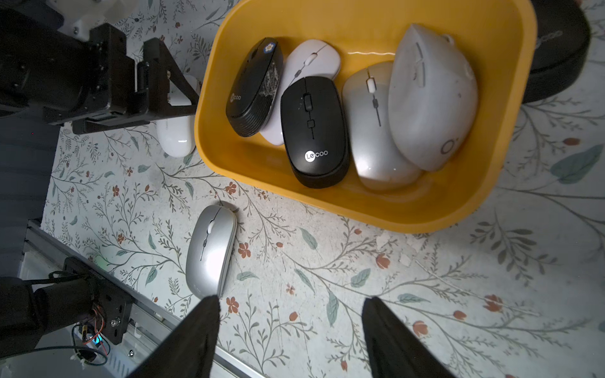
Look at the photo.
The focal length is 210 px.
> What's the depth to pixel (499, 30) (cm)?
Roughly 13.9 centimeters.
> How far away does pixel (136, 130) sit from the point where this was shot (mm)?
About 355 millimeters.
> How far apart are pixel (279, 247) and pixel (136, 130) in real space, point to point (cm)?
About 32.0 centimeters apart.
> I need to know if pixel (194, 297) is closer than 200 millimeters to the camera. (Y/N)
N
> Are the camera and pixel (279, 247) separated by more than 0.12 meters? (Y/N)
Y
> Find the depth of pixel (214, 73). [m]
Estimated at 0.214 meters.
